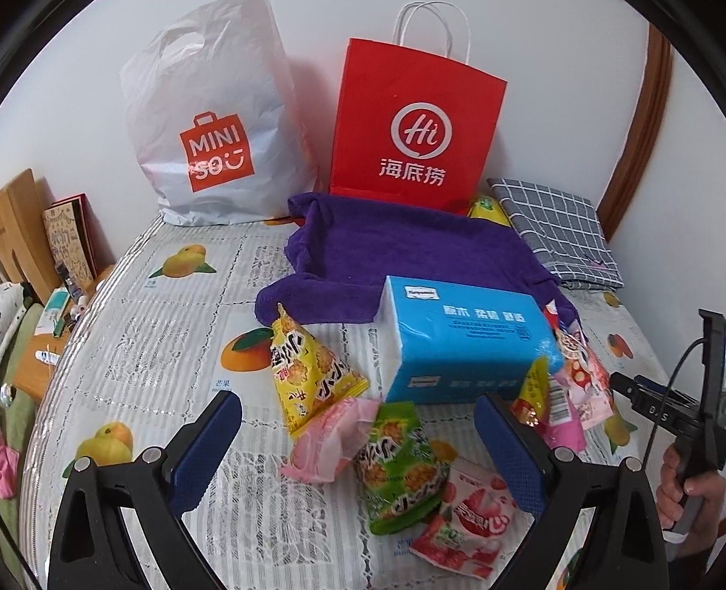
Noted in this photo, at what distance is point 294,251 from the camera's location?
0.279m

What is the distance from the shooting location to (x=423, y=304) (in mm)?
211

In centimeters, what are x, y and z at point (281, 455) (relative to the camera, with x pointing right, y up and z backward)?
(-5.4, -10.5, -16.4)

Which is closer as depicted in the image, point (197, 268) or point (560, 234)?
point (197, 268)

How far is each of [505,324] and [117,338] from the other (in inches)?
13.77

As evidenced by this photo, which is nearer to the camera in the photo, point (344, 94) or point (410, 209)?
point (344, 94)

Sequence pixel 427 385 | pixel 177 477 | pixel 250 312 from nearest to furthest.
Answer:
pixel 177 477 < pixel 427 385 < pixel 250 312

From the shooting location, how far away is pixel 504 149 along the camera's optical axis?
0.456 m

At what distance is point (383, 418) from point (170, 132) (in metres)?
0.394

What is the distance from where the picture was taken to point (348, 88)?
0.293 metres

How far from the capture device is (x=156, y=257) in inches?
11.54

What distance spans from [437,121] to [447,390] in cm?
33.4

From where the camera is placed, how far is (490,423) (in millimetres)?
92

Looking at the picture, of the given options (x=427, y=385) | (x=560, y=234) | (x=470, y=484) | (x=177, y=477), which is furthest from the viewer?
(x=560, y=234)

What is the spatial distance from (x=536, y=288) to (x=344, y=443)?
33.5 cm

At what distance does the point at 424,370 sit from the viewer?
18.3 cm

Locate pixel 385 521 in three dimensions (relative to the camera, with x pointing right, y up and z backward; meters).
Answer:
(0.014, -0.130, -0.128)

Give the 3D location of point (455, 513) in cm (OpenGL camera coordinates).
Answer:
(5.8, -13.1, -13.0)

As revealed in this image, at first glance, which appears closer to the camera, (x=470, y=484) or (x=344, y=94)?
(x=470, y=484)

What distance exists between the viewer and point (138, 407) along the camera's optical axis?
16.0 centimetres

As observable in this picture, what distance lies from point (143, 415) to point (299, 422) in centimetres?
12.6

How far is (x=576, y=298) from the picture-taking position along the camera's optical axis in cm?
38.7

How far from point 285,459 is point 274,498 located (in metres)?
0.029
